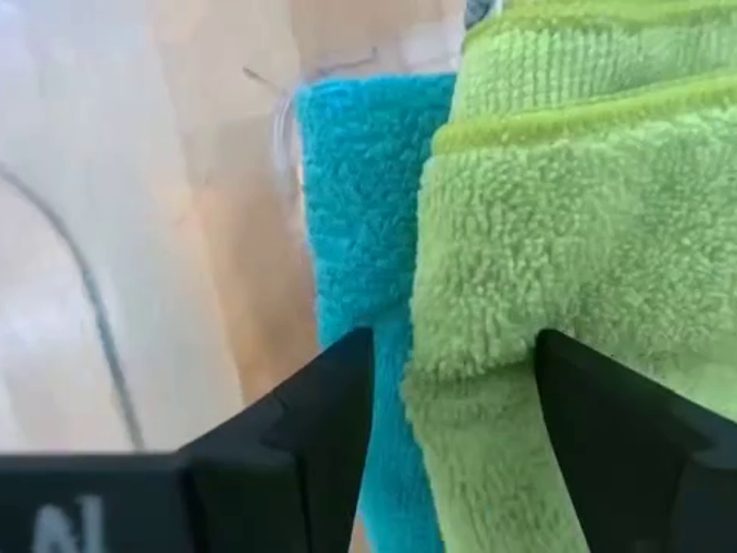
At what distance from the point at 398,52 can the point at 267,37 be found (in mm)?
44

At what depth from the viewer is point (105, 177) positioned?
0.606 feet

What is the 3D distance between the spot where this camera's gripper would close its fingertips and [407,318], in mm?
17

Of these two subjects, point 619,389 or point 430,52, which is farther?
point 430,52

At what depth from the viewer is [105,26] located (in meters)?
0.178

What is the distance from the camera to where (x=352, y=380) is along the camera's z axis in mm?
89

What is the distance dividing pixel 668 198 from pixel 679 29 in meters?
0.035

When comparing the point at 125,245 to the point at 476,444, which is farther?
the point at 125,245

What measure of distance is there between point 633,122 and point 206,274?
143 millimetres

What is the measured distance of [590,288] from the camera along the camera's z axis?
10.5 centimetres

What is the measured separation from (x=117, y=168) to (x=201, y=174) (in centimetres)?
3.1

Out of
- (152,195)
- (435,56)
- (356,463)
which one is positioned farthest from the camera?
(152,195)

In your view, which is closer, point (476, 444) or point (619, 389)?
point (619, 389)

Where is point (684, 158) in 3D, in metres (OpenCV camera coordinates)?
(0.068, -0.025, 0.101)

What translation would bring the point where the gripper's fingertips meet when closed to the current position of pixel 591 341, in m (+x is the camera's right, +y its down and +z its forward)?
(0.030, -0.004, 0.000)

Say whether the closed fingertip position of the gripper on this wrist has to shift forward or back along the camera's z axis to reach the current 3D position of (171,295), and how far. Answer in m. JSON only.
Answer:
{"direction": "forward", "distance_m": 0.078}

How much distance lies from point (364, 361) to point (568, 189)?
54 mm

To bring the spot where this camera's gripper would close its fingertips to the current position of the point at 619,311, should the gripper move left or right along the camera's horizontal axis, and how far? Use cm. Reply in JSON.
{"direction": "right", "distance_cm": 3.6}

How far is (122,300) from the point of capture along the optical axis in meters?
0.189

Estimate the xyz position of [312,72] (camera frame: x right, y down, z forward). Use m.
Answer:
(-0.018, -0.067, 0.167)

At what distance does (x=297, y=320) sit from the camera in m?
0.178

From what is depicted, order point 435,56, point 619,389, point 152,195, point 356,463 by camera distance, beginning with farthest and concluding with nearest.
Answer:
point 152,195, point 435,56, point 356,463, point 619,389

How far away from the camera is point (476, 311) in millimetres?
101

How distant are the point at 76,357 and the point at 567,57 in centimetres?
19.3

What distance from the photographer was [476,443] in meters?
0.107

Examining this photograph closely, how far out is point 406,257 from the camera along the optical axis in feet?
0.378

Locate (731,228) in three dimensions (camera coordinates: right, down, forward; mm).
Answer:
(82, -11, 105)
